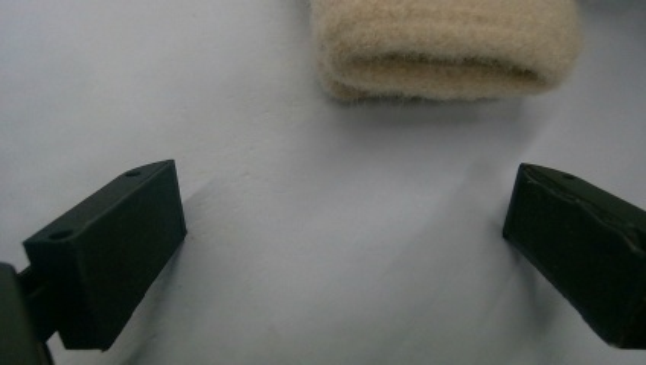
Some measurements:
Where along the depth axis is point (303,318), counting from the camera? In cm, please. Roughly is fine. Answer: That's 9 centimeters.
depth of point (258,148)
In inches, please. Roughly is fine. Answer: Point (258,148) sits about 4 inches away.
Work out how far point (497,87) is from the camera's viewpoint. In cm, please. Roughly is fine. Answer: 10 centimeters from the camera.
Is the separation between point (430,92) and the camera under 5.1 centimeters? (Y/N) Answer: N
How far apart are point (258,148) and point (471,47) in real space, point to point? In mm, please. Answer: 68 millimeters or so.
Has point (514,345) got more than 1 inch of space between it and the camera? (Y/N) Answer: Y
